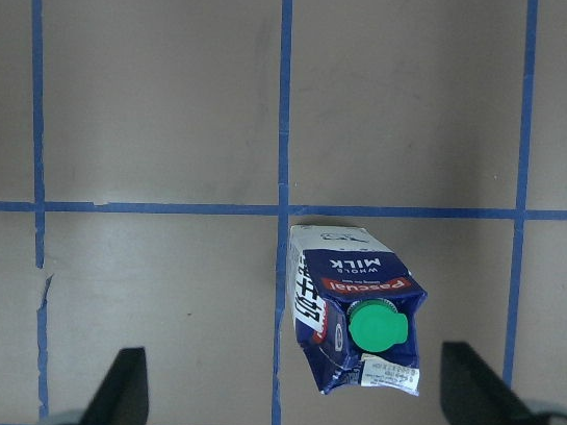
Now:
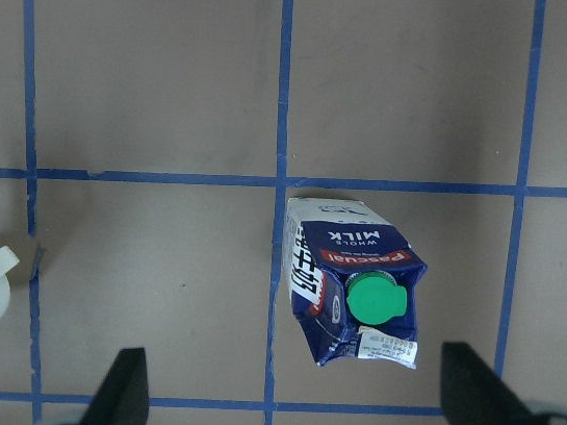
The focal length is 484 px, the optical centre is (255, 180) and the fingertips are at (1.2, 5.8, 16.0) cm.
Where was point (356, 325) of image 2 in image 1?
[358, 353]
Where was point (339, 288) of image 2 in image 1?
[341, 316]
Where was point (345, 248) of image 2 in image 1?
[347, 276]
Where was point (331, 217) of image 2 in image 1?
[332, 245]
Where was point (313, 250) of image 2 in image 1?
[315, 279]
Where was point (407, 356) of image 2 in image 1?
[409, 383]
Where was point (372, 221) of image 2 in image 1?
[373, 248]
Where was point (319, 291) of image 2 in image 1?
[322, 319]
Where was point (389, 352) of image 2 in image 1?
[392, 379]
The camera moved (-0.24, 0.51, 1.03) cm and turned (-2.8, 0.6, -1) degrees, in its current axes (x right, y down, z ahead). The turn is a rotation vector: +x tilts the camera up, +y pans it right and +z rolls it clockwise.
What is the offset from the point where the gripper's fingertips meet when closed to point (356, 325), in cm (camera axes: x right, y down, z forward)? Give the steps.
In image 1: (358, 353)
Lens distortion: small
With the camera's turn undone = (358, 353) rotated by (2.8, -0.6, 1) degrees = (348, 328)
Parallax in x = 348 - 356 = -8 px, too small to triangulate
Estimated depth ≈ 29.7 cm
Right of the camera = (x - centre x) × depth / focal length = (356 - 255) × 29.7 / 484 = 6.2 cm
Down from the camera = (y - centre y) × depth / focal length = (325 - 180) × 29.7 / 484 = 8.9 cm
Offset = (right, down, depth) - fingertips = (6.2, 8.9, 29.7) - (1.2, 5.8, 16.0) = (5.0, 3.1, 13.7) cm
Between the fingers? no
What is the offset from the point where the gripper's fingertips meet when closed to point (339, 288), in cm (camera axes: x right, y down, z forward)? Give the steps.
In image 1: (341, 316)
Lens distortion: small
With the camera's turn undone = (341, 316) rotated by (2.8, -0.6, 1) degrees = (333, 292)
Parallax in x = 333 - 339 = -6 px, too small to triangulate
Estimated depth ≈ 29.3 cm
Right of the camera = (x - centre x) × depth / focal length = (339 - 255) × 29.3 / 484 = 5.1 cm
Down from the camera = (y - centre y) × depth / focal length = (288 - 180) × 29.3 / 484 = 6.5 cm
Offset = (right, down, depth) - fingertips = (5.1, 6.5, 29.3) - (1.2, 5.8, 16.0) = (3.9, 0.7, 13.3) cm
Between the fingers? no
